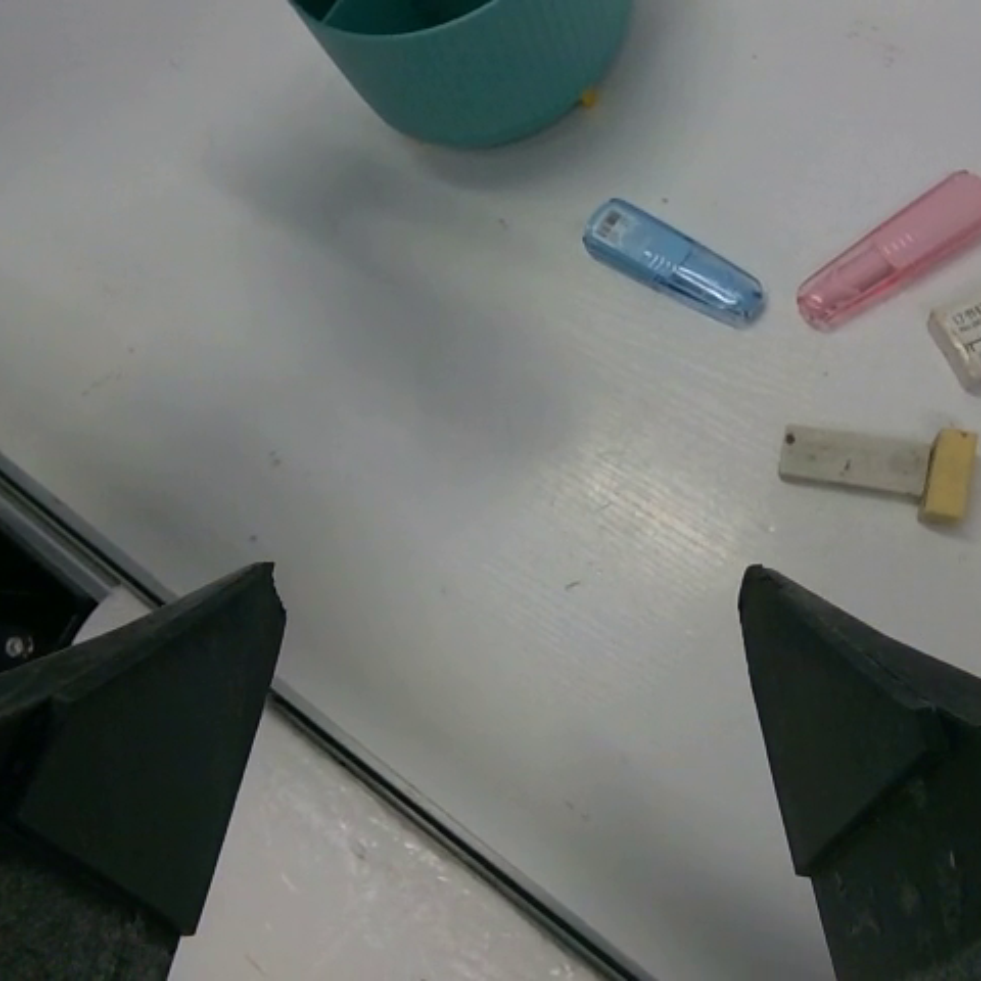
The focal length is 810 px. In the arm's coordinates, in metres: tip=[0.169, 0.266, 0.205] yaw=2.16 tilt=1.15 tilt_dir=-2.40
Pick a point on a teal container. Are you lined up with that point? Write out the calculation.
Teal container: at (483, 62)
Going straight down, the gripper lands at: (677, 644)
Error right in the picture ≈ -0.057 m
Error up in the picture ≈ 0.228 m
Picture right, in the arm's axes = (cos(yaw), sin(yaw)) = (cos(2.16), sin(2.16)) = (-0.556, 0.831)
Picture up, in the arm's axes = (-sin(yaw), cos(yaw)) = (-0.831, -0.556)
Move = error right * picture right + error up * picture up = -0.057 * (-0.556, 0.831) + 0.228 * (-0.831, -0.556) = (-0.158, -0.174) m
New position = tip + move = (0.169, 0.266) + (-0.158, -0.174) = (0.011, 0.092) m
Length of the move = sqrt((-0.158)^2 + (-0.174)^2) = 0.235 m
Lined up (within 0.02 m)? 0.235 >= 0.02, so no
